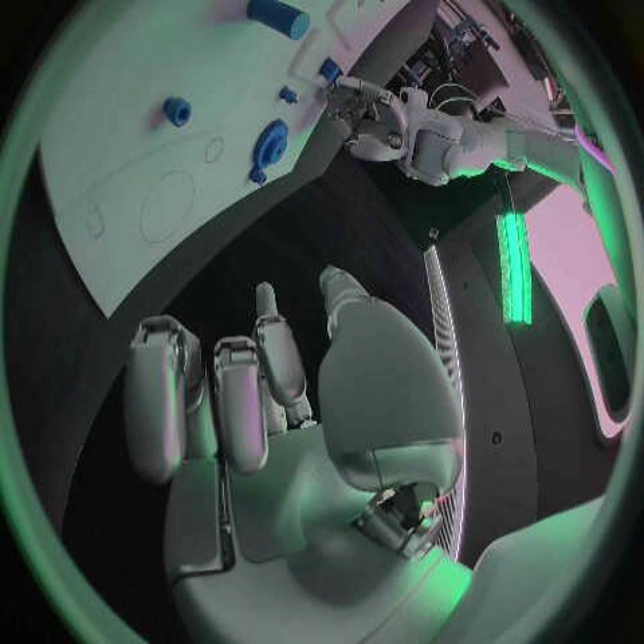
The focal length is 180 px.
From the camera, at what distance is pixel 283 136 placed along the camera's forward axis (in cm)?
19.4

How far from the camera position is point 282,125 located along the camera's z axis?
0.593 ft

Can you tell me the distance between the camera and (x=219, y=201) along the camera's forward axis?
7.93 inches

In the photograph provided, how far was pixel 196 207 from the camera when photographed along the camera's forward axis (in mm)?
164

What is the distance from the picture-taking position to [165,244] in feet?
0.492

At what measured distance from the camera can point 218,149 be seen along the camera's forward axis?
134mm

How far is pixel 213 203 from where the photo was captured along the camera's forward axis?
19.2 cm
